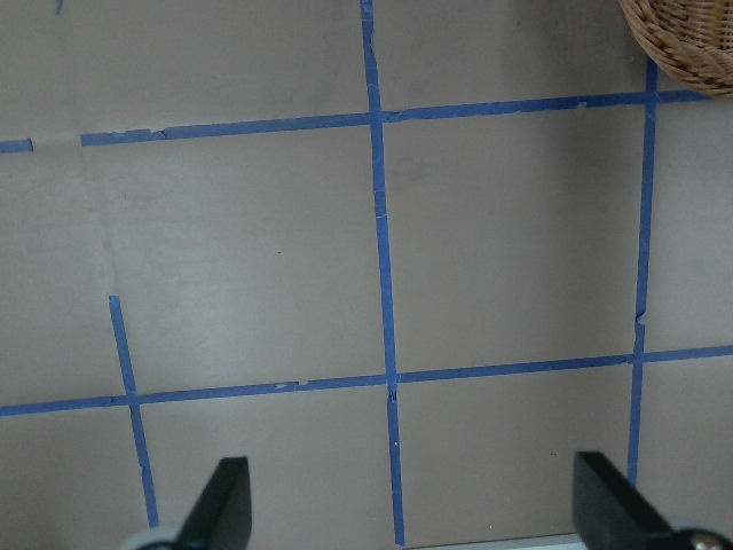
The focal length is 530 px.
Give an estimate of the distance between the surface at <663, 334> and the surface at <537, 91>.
10.2 inches

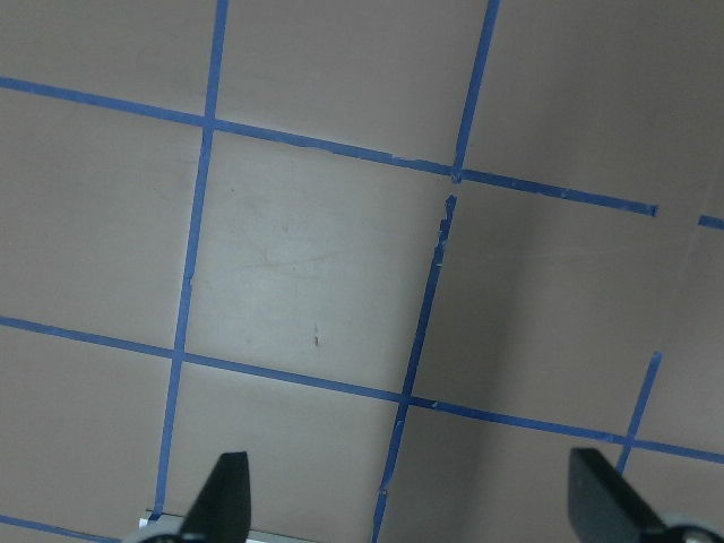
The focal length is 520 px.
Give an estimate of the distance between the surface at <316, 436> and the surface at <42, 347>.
11.9 inches

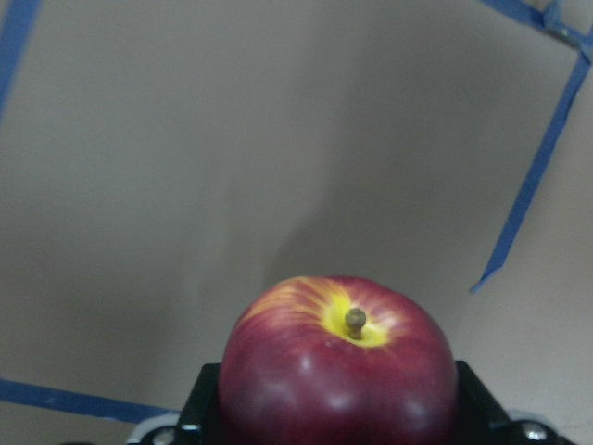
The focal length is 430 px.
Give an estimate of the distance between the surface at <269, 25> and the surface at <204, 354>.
5.9 inches

